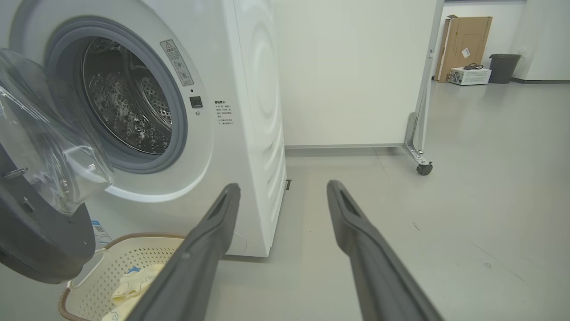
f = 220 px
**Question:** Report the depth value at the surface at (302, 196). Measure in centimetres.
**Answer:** 89.2

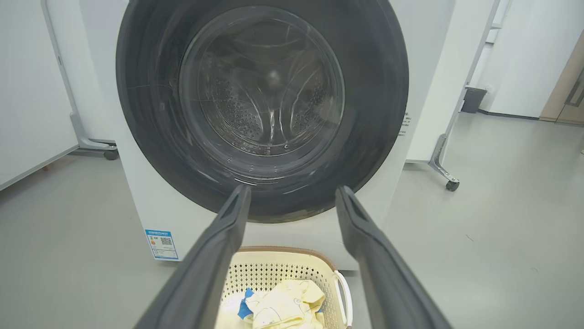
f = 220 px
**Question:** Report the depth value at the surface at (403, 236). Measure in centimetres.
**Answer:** 77.9

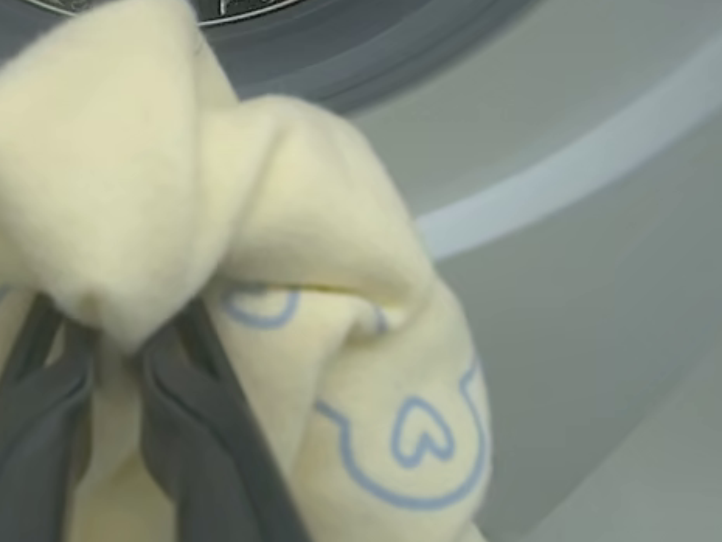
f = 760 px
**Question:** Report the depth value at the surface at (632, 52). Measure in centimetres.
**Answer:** 31.0

